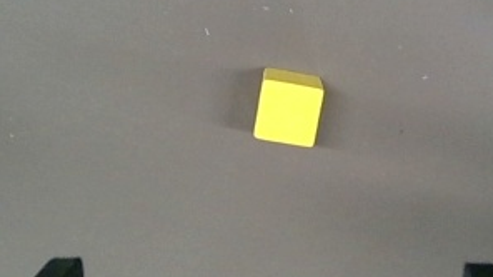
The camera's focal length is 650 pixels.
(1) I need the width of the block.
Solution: approximately 0.051 m
